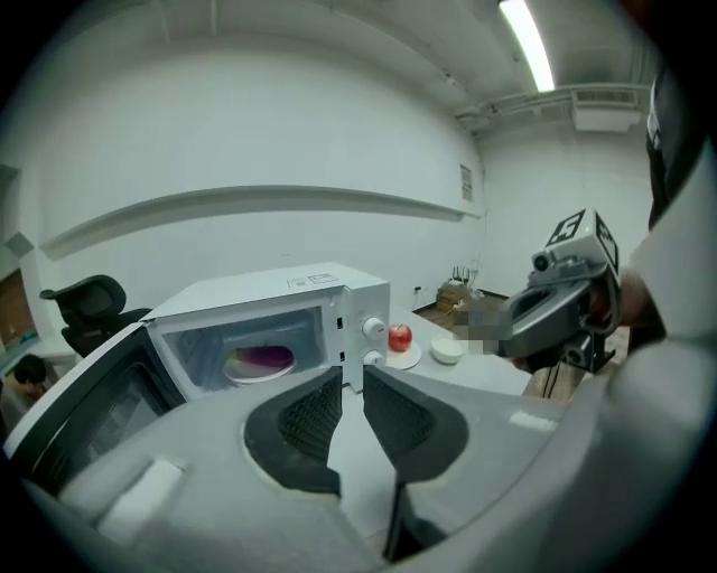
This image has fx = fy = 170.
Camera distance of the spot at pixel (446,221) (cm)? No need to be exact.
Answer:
219 cm
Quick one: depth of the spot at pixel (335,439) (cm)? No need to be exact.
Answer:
25 cm
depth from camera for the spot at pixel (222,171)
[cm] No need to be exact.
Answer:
79 cm
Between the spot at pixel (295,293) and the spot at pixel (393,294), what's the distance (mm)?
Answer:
1764 mm
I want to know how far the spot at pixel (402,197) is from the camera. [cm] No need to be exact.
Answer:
158 cm
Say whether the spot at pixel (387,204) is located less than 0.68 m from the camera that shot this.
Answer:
no
